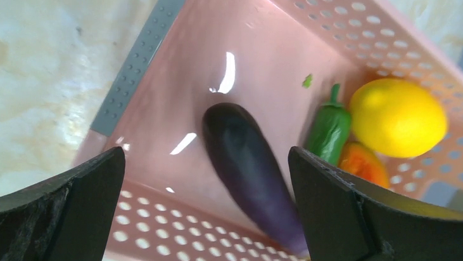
(1) Distance from the end of the fingers to the green pepper @ (330,129), please. Give it in centimetres. Format: JSON
Solution: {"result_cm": 13.9}
(2) side-to-side offset of the pink basket @ (281,21) from fingertips
Give it in centimetres. Format: JSON Count right as positive.
Solution: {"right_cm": 6.2}
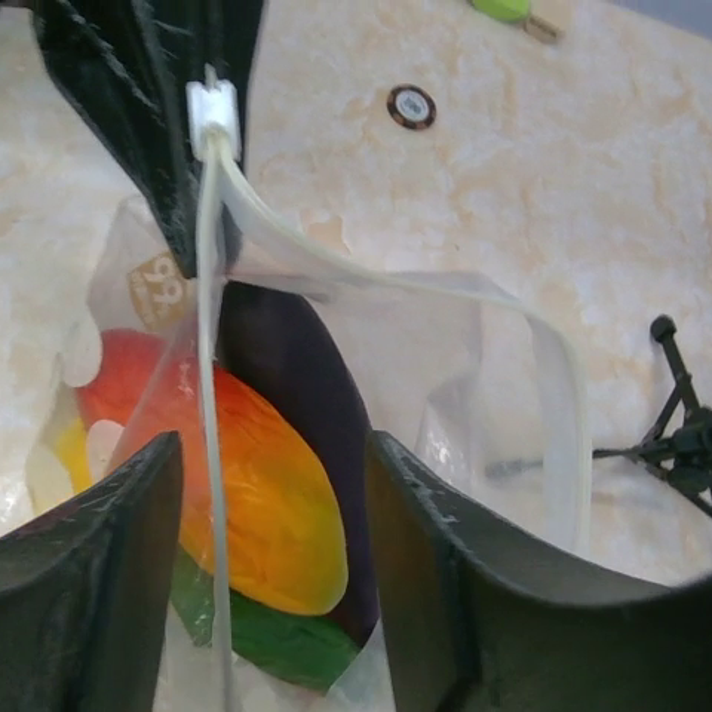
(3) Distance from the end of the fingers to the green vegetable @ (297,645), please. Give it in centimetres. Format: JSON
Solution: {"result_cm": 9.3}
(4) side-to-side offset of the bag @ (414,356) from fingertips
Give it in centimetres. Format: JSON Positive means right.
Solution: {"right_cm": 8.4}
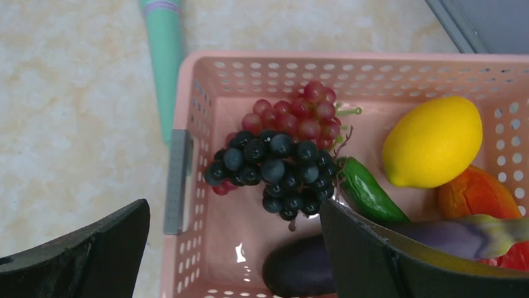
(5) Distance from the end of the fingers to the lemon @ (432,145), please. Give it in centimetres. Format: JSON
Solution: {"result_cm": 17.5}
(6) side-to-side offset of the pink basket @ (223,233) from fingertips
Give it in centimetres. Format: JSON Use signs: + is right.
Solution: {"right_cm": -1.5}
